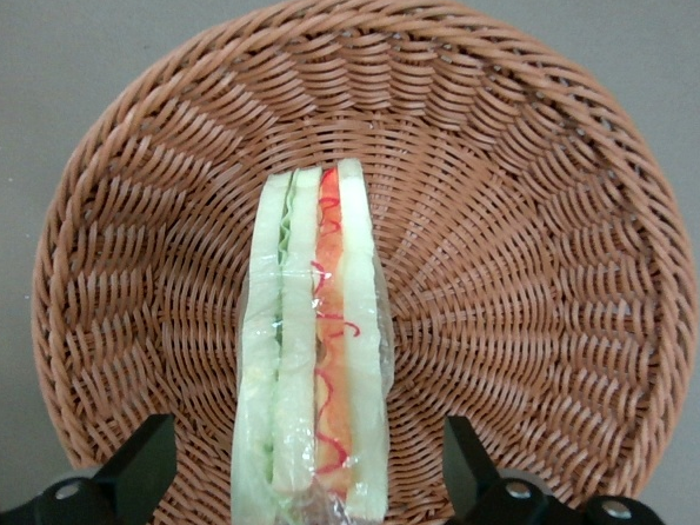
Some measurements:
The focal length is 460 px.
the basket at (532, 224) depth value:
23 centimeters.
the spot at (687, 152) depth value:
24 centimeters.
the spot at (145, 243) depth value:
23 centimeters.
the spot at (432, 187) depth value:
23 centimeters.
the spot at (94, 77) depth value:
24 centimeters.
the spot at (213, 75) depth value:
19 centimeters.
